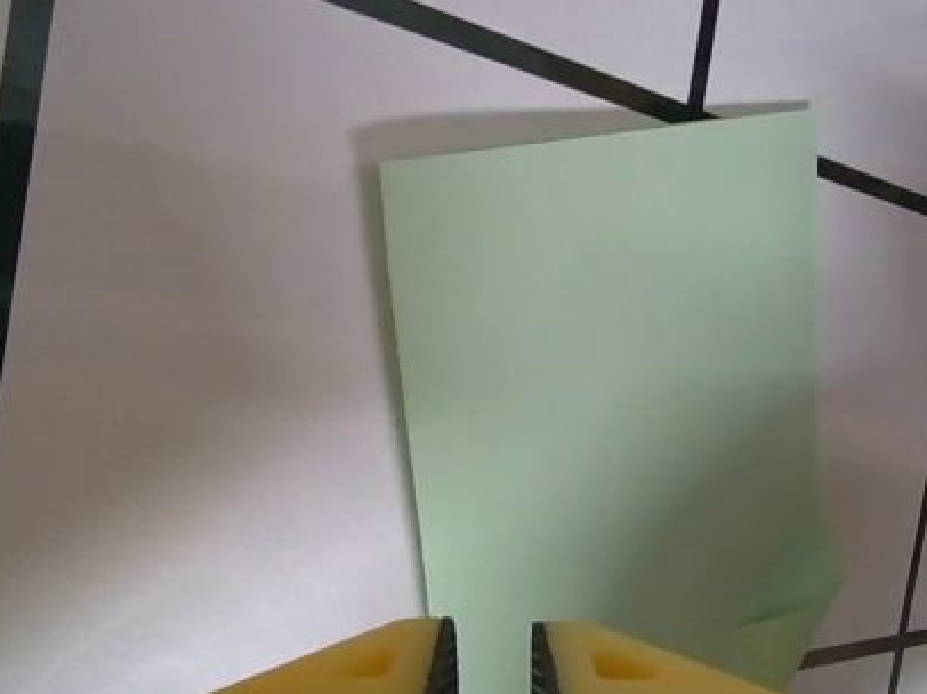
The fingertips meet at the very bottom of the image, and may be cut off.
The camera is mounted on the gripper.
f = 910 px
need to line the fingers up with the paper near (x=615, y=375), which way, left or right? Answer in a sentence. Relative to the gripper, the paper is on the right.
Camera-to-paper range? (Unit: millimetres) Answer in a sentence. From where the picture was taken, the paper is about 148 mm away.
